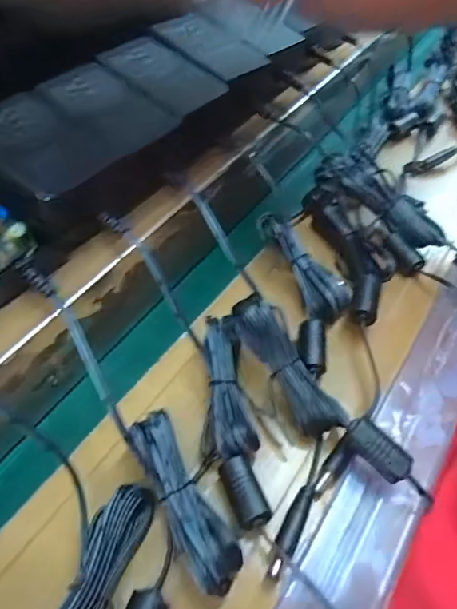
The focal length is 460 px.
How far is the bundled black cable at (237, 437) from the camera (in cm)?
20.9
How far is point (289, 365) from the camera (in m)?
0.21
